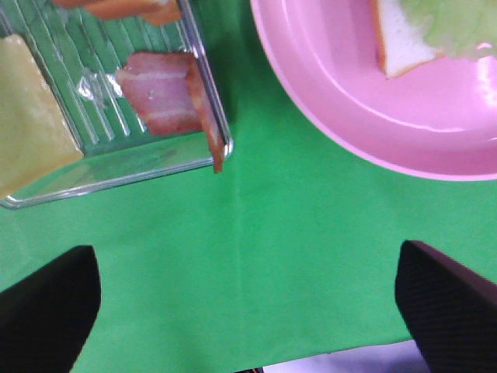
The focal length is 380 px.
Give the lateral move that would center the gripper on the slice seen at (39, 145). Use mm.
I'd say 121 mm to the left.
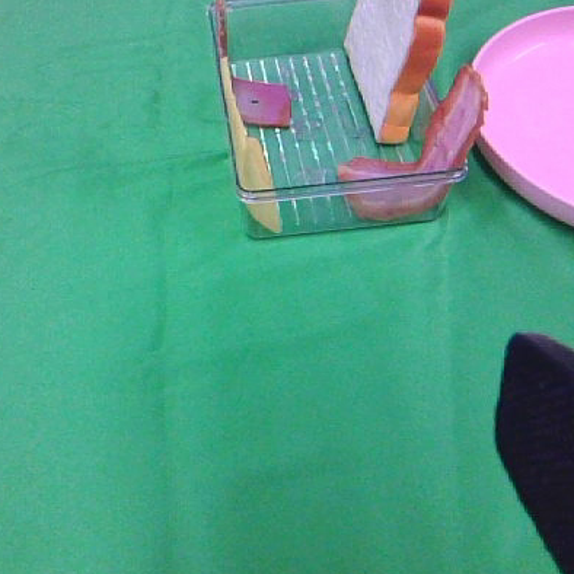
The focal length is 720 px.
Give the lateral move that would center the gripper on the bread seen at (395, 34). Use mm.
I'd say 120 mm to the right.
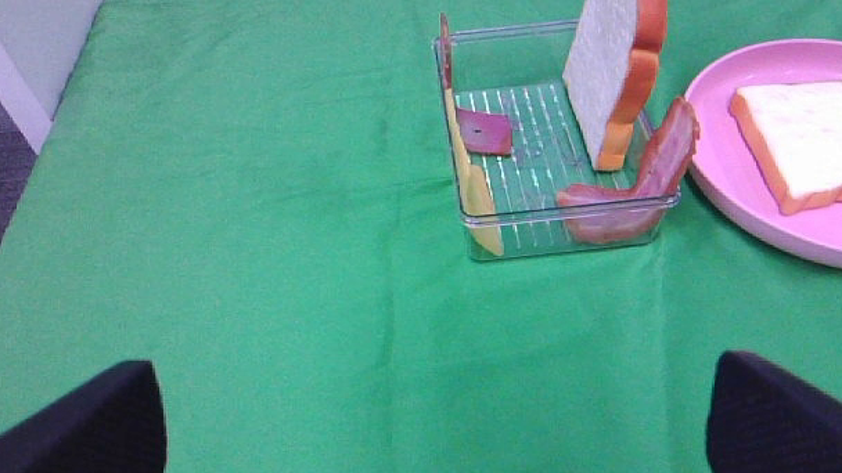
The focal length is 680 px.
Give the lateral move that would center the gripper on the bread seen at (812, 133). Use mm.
I'd say 261 mm to the right.
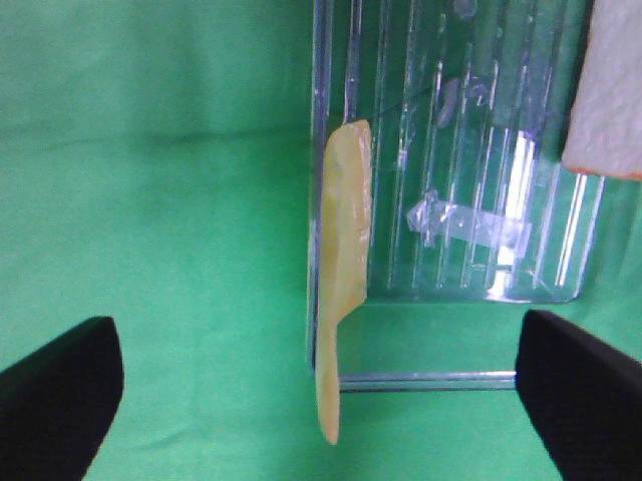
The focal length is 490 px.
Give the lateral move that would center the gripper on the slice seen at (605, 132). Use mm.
I'd say 104 mm to the right.
